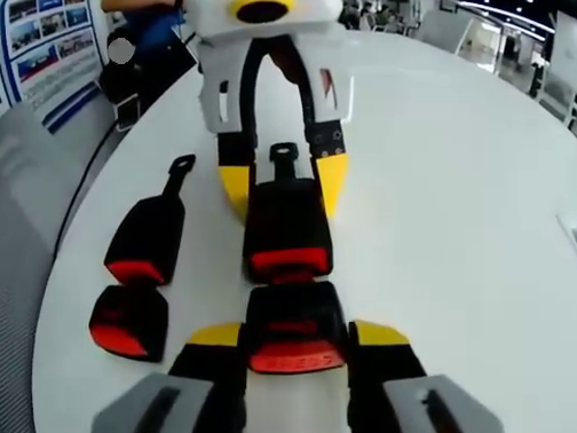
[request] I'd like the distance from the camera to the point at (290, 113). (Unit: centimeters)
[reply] 30.5 centimeters.
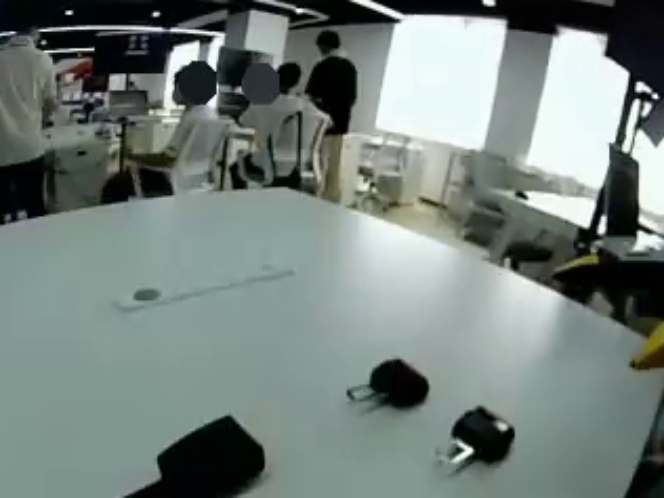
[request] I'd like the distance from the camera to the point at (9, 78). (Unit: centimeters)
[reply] 188.7 centimeters.
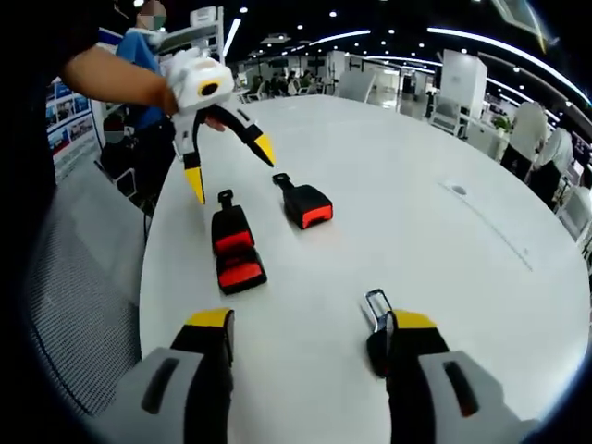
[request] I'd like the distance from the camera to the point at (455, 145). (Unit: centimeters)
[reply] 57.8 centimeters.
